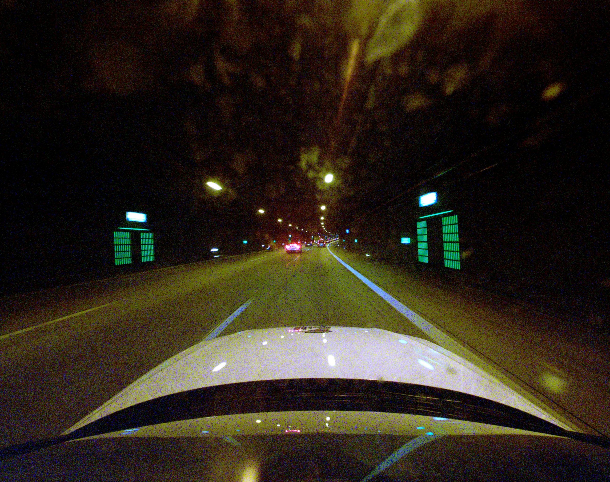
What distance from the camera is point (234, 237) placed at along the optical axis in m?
29.1

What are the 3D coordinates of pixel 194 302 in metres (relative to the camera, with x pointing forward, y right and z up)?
(5.76, -2.91, -1.57)

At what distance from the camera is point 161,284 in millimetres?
8188

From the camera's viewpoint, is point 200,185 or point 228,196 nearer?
point 200,185

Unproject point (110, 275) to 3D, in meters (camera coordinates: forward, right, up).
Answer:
(10.39, -9.08, -1.60)

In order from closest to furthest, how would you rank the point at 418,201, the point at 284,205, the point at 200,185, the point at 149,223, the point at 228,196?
the point at 418,201, the point at 200,185, the point at 149,223, the point at 228,196, the point at 284,205

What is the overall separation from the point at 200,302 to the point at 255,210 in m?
19.6

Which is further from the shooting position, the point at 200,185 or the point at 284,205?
the point at 284,205

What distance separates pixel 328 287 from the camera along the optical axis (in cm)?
744

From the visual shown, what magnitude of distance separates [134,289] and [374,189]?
15.2m

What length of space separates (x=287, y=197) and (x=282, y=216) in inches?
533

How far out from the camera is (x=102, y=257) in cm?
1127

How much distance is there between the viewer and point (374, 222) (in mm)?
21463

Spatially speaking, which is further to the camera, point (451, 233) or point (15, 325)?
point (451, 233)

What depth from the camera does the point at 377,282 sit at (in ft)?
26.7

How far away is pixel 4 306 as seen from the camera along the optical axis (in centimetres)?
558

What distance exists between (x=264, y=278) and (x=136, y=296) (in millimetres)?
4292

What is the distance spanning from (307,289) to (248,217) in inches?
1001

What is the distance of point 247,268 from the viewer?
13.0m

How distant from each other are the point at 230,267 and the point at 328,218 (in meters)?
26.3

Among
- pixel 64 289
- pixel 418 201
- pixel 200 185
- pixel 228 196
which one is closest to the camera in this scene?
pixel 64 289

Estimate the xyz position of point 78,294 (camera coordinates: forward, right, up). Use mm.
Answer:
(6801, -6860, -1604)

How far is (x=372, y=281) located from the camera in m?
8.32
